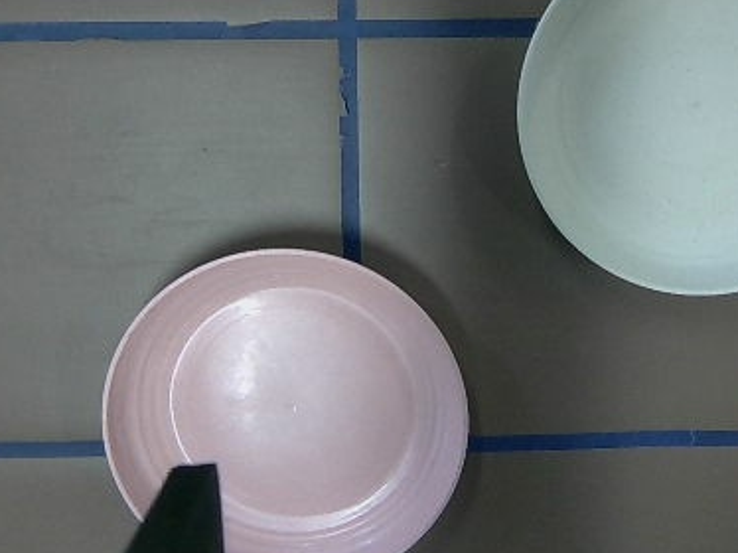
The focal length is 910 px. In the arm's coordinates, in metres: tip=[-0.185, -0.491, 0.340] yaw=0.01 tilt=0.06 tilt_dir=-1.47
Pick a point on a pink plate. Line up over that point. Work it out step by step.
Pink plate: pixel (285, 366)
Spot straight below the gripper: (442, 148)
Offset right in the image ≈ -0.092 m
Offset up in the image ≈ -0.128 m
Image right, in the arm's axes = (cos(yaw), sin(yaw)) = (cos(0.01), sin(0.01)) = (1.000, 0.010)
Image up, in the arm's axes = (-sin(yaw), cos(yaw)) = (-0.010, 1.000)
Move = offset right × image right + offset up × image up = -0.092 × (1.000, 0.010) + (-0.128) × (-0.010, 1.000) = (-0.091, -0.129) m
Goal = tip + move = (-0.185, -0.491) + (-0.091, -0.129) = (-0.276, -0.620) m
Distance to move = √((-0.091)² + (-0.129)²) = 0.158 m
Lined up already (within 0.02 m)? 0.158 ≥ 0.02, so no
